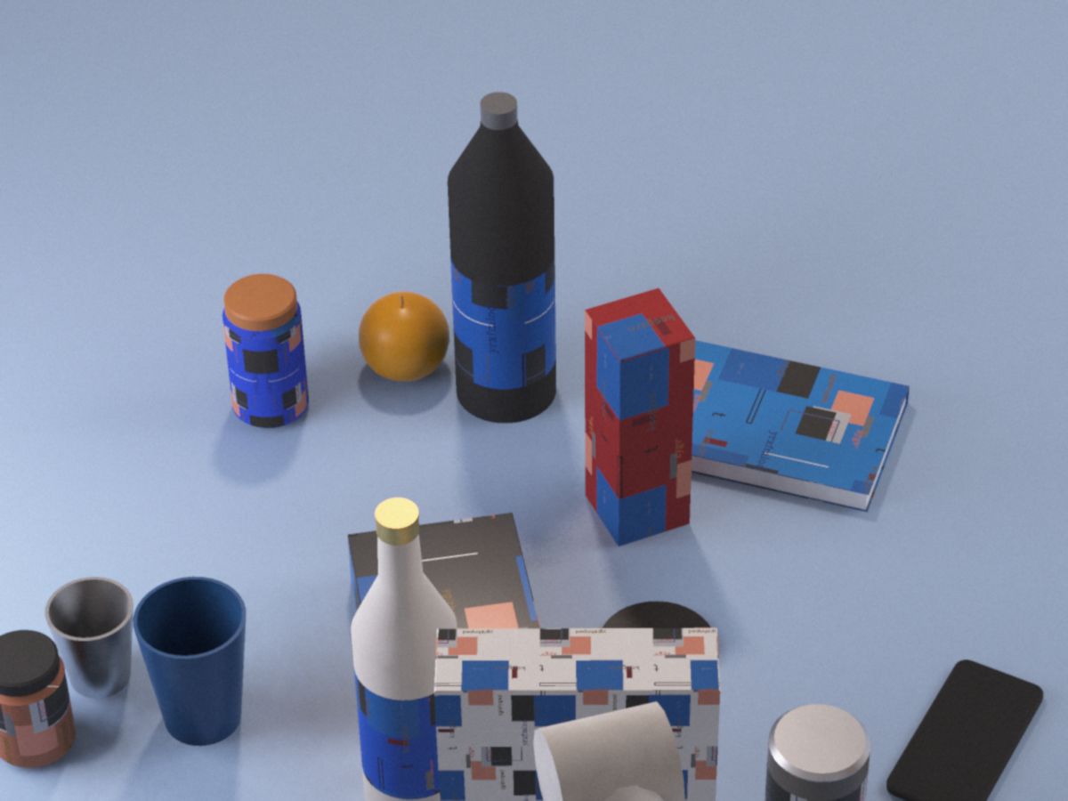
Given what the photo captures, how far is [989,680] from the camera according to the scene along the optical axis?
2.309 m

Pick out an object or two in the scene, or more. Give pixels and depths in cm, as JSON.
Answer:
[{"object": "cup", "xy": [93, 634], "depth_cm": 233.8}, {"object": "book", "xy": [792, 425], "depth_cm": 251.0}]

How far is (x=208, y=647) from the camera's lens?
2295mm

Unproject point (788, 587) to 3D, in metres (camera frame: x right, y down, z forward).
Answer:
(0.207, 0.153, 2.398)

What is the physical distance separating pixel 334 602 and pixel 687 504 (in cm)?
30.3

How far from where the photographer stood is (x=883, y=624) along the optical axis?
236.6 centimetres

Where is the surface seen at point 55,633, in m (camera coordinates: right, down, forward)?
(-0.368, 0.179, 2.267)

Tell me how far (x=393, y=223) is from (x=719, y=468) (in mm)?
451

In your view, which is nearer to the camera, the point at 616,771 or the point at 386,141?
the point at 616,771

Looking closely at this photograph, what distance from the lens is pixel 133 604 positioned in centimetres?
228.7

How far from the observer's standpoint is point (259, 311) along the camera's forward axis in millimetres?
2466

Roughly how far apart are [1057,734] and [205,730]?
0.658m

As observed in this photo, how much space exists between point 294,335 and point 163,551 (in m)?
0.213

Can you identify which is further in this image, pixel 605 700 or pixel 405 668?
pixel 405 668

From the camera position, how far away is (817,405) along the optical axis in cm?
252.9

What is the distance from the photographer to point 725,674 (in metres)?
2.329

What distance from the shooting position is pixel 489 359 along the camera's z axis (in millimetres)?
2500

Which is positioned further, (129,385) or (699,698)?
(129,385)
